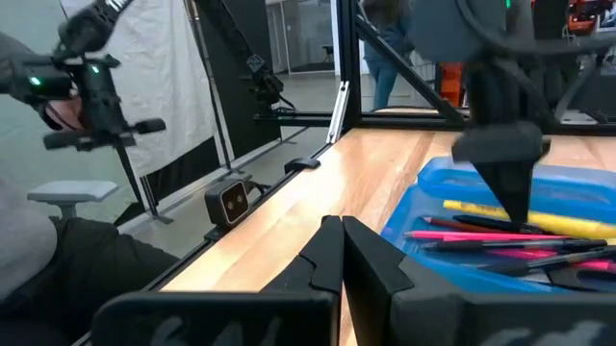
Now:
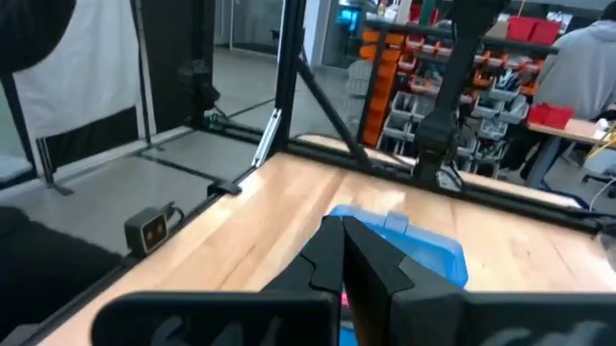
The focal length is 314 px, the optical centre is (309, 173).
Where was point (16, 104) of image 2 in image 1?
[122, 150]
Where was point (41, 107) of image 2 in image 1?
[140, 150]
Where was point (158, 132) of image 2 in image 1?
[236, 157]
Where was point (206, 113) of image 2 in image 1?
[273, 107]
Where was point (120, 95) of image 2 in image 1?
[200, 129]
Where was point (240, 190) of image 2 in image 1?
[318, 164]
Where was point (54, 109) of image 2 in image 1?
[150, 149]
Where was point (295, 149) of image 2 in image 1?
[371, 121]
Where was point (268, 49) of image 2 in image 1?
[324, 66]
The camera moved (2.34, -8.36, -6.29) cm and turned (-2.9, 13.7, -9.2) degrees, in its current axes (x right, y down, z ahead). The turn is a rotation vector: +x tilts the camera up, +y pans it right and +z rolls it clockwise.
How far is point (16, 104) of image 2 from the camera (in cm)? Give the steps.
Same point in image 1: (122, 150)
Lens distortion: small
Without the rotation = (122, 150) rotated by (2.9, -13.7, 9.2) degrees = (8, 85)
Parallax in y = 85 - 104 = -19 px
Pixels from centre = 85 - 173 = -88 px
Depth = (focal length · move down - pixels from centre · move ahead) / parallax = (314 · (-8.36) - (-88) · (-6.29)) / (-19) = (-2625.04 - 553.52) / (-19) = -3178.56 / (-19) = 167.3 cm
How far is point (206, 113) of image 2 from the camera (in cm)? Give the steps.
Same point in image 1: (273, 107)
Lens distortion: small
Without the rotation = (273, 107) rotated by (2.9, -13.7, 9.2) degrees = (206, 75)
Parallax in y = 75 - 113 = -38 px
Pixels from centre = 75 - 173 = -98 px
Depth = (focal length · move down - pixels from centre · move ahead) / parallax = (314 · (-8.36) - (-98) · (-6.29)) / (-38) = (-2625.04 - 616.42) / (-38) = -3241.46 / (-38) = 85.3 cm
